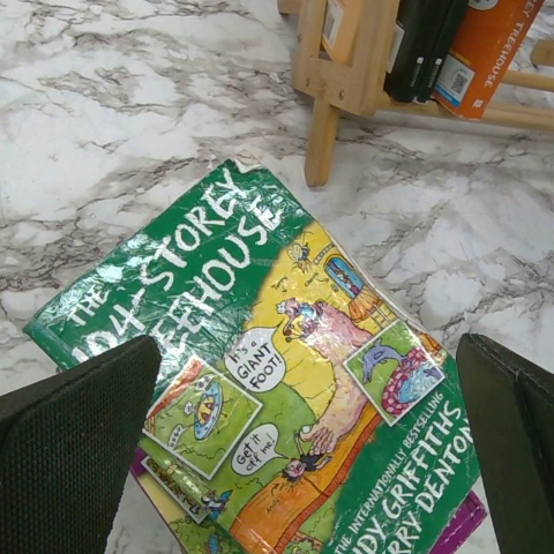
The forward distance from the fingertips along the tool axis to the green book near x=307, y=443 is 7 mm.
